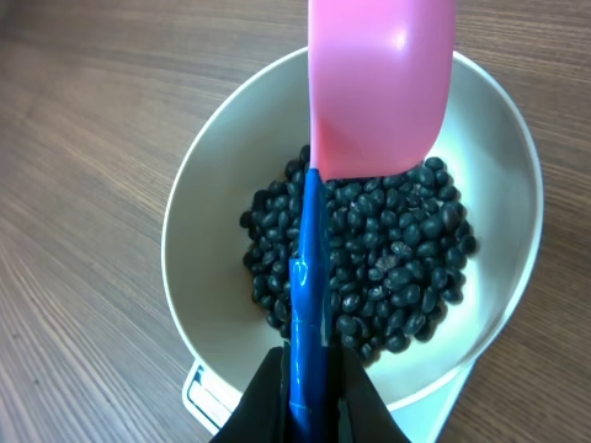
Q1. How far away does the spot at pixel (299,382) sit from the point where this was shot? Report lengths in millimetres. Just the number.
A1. 73

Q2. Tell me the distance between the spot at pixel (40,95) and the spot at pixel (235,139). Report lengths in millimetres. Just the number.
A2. 453

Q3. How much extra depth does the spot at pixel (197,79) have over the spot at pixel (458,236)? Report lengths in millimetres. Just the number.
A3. 200

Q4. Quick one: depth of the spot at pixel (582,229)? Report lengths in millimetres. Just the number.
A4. 206

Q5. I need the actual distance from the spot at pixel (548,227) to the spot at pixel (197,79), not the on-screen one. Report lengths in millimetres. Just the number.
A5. 330

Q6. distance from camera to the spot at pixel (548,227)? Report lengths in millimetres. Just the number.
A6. 214

